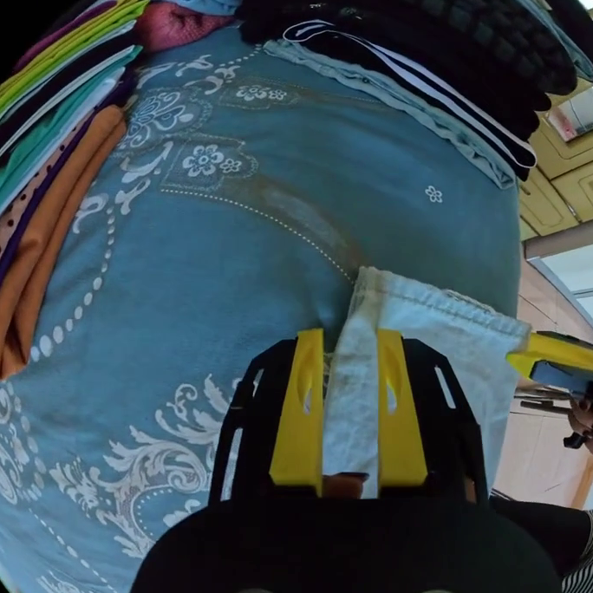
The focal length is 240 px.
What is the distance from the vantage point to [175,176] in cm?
26.6

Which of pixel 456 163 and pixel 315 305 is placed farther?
pixel 456 163

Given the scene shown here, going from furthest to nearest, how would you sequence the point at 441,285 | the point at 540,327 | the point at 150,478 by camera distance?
the point at 540,327 > the point at 441,285 > the point at 150,478

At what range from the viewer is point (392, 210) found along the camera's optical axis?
0.293 meters

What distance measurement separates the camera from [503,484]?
37.36 inches

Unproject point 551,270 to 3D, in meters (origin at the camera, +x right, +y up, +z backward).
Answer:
(1.928, 0.320, -1.204)

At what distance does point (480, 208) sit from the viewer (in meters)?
0.322

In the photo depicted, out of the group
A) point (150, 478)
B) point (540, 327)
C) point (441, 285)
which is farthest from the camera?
point (540, 327)

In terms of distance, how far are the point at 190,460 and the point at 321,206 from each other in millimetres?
316

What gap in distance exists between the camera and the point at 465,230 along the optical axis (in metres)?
0.307

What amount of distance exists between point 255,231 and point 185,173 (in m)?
0.122

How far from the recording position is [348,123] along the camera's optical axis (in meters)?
0.314

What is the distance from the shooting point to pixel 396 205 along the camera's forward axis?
296 millimetres

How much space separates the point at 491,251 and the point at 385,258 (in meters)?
0.208

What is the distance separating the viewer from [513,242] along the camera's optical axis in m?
0.323

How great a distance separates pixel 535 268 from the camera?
4.366 feet

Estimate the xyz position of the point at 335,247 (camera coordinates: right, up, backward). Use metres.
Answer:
(0.042, 0.056, -0.273)

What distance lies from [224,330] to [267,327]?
4.3 cm

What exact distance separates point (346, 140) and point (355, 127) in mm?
38

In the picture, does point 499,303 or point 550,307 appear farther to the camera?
point 550,307

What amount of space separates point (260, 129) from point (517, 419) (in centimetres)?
199.4

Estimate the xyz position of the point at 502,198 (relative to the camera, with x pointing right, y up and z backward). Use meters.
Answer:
(0.372, 0.210, -0.338)

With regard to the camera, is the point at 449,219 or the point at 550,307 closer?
the point at 449,219
